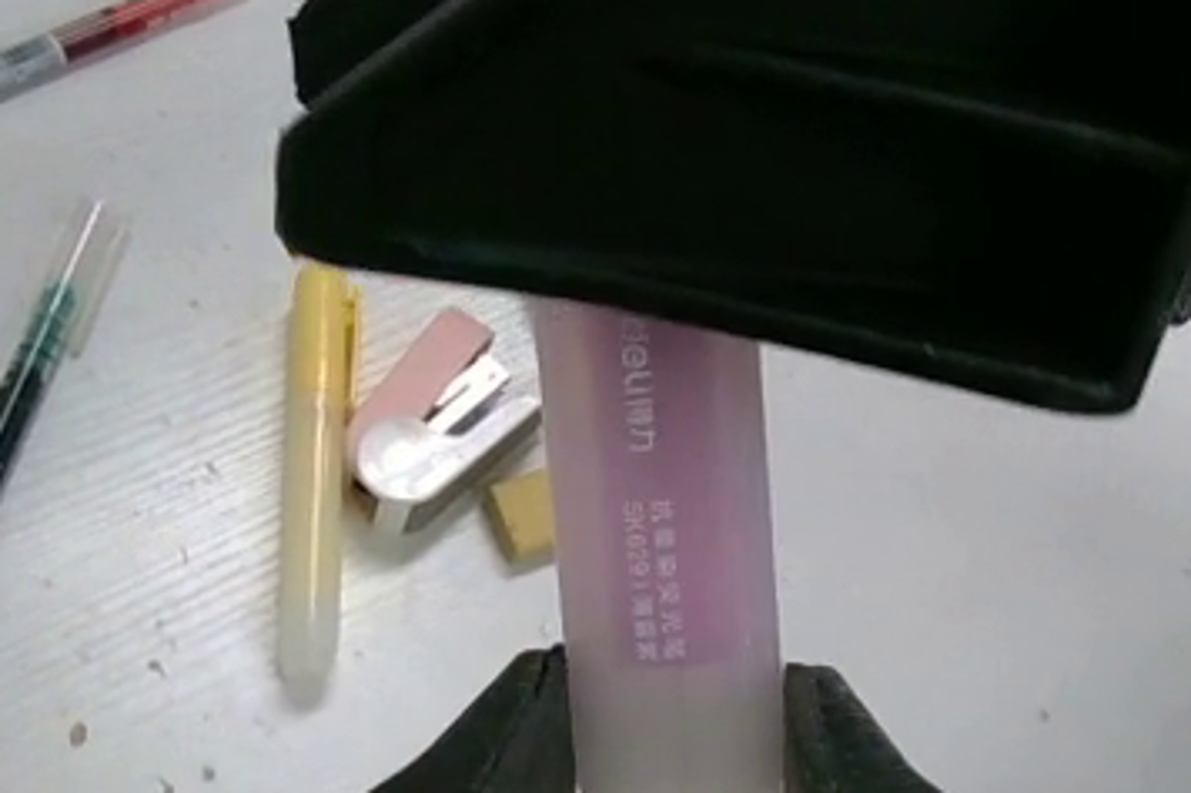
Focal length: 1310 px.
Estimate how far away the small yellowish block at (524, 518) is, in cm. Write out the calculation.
Real size ≈ 2.5 cm
Opposite edges: (513, 480), (538, 563)
Size in pixels = √((538 − 513)² + (563 − 480)²) = 87 px
Distance from the camera = focal length × real size ÷ size in pixels = 1310 × 2.5 ÷ 87 = 37.6 cm
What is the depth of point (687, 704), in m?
0.135
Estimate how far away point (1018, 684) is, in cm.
43.2
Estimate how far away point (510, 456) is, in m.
0.391
